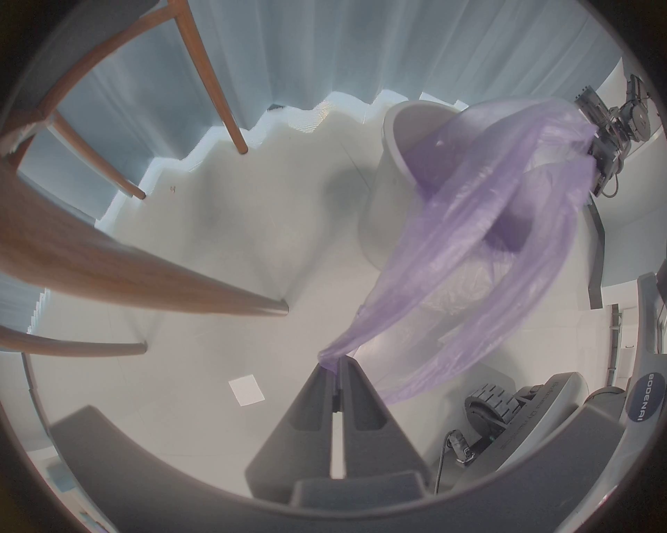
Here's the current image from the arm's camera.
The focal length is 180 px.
> What is the depth value of the surface at (254, 262) (millimeters)?
359 mm.
> What depth would a depth sensor at the camera report for the surface at (213, 152) (millimeters)?
437 mm.
> Could you estimate how far the surface at (233, 263) is from the camera (millimeters)?
358 mm.
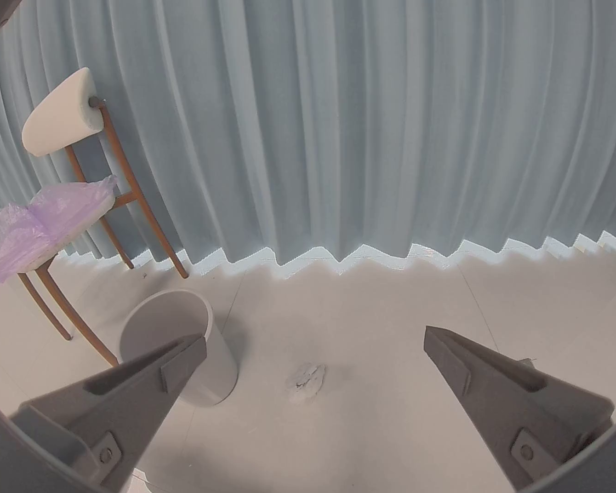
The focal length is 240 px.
> What is the depth value of the surface at (460, 126) (millimeters)?
540 mm.
> What depth would a depth sensor at the camera report for the surface at (513, 264) (millimeters)?
746 mm.
> Could you estimate how far the surface at (215, 34) is from the camera (millimeters)?
464 mm.
